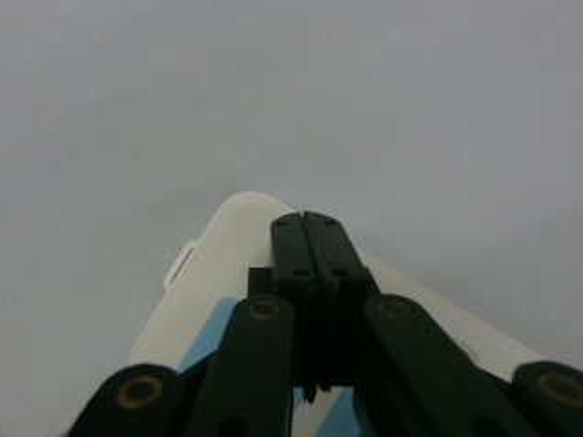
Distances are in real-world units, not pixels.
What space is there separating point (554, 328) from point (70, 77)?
0.21 m

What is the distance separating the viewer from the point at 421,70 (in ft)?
0.50

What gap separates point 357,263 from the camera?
8.4cm

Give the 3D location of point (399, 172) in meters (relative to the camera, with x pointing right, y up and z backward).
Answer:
(0.040, 0.017, -0.148)

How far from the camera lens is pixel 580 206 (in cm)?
14.5

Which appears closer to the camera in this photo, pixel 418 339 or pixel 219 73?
pixel 418 339

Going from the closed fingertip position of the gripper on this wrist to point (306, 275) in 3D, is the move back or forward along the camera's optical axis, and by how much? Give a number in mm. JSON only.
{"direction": "back", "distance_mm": 34}

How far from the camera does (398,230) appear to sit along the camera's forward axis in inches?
5.71

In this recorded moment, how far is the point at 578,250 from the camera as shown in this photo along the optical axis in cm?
14.3

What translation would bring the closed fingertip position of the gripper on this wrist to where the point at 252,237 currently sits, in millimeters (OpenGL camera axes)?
(-15, 2, -2)

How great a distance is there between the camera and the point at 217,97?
15.4cm

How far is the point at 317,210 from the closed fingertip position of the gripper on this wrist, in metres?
0.04

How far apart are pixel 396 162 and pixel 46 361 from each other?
0.15 meters

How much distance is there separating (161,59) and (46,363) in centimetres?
12.6

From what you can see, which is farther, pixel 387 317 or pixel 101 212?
pixel 101 212

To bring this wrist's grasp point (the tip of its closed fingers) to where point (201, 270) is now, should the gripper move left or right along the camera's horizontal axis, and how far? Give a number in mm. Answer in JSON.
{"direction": "left", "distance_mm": 30}

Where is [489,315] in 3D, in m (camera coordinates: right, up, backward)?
(0.069, -0.034, -0.142)

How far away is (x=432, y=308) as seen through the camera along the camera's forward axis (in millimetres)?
112

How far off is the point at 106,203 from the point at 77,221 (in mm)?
13

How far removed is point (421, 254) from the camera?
144mm

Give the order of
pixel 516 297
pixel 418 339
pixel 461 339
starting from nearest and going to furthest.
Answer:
pixel 418 339, pixel 461 339, pixel 516 297

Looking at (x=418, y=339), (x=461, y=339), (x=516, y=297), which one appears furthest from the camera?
(x=516, y=297)

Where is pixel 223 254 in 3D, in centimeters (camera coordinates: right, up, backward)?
(-2.0, -1.0, -11.6)

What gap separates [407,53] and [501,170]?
5.6 cm

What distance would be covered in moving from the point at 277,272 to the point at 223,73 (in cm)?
10.4

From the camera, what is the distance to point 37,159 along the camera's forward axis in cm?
15.3

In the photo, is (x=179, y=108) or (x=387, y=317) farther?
(x=179, y=108)
